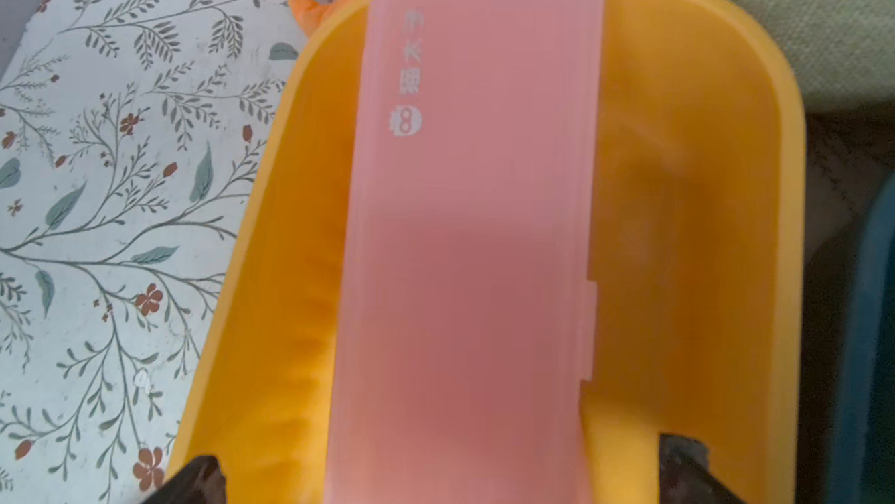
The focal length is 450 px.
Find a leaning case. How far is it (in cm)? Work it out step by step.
Pixel: (466, 252)
Edge pixels: (342, 285), (596, 285)
Size in pixels = 596 - 342 = 254 px
True size ≈ 7.9 cm
Distance = focal length · true size / size in pixels = 450 · 7.9 / 254 = 14.0 cm
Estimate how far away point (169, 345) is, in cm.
22.9
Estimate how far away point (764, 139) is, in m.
0.129
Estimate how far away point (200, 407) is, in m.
0.144
